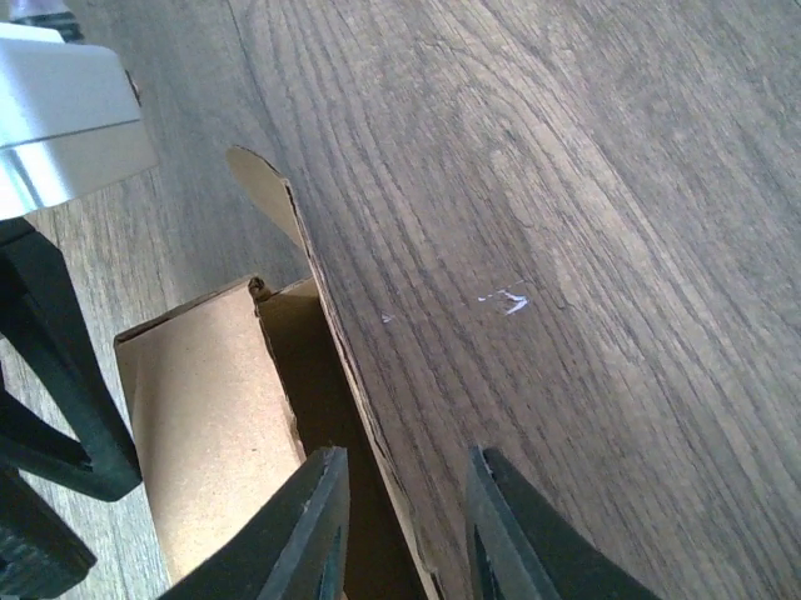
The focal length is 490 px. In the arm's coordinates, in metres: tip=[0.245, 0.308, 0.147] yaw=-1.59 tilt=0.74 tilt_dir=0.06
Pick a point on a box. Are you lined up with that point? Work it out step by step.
Box: pixel (238, 390)
Spot straight below the gripper: (428, 461)
Error right in the picture ~ -0.052 m
Error up in the picture ~ 0.022 m
Picture right, in the arm's axes = (cos(yaw), sin(yaw)) = (cos(-1.59), sin(-1.59)) = (-0.019, -1.000)
Picture up, in the arm's axes = (-sin(yaw), cos(yaw)) = (1.000, -0.019)
Move = error right * picture right + error up * picture up = -0.052 * (-0.019, -1.000) + 0.022 * (1.000, -0.019) = (0.023, 0.052) m
New position = tip + move = (0.245, 0.308) + (0.023, 0.052) = (0.268, 0.360) m
Length of the move = sqrt(0.023**2 + 0.052**2) = 0.057 m
Lined up (within 0.02 m)? 0.057 >= 0.02, so no
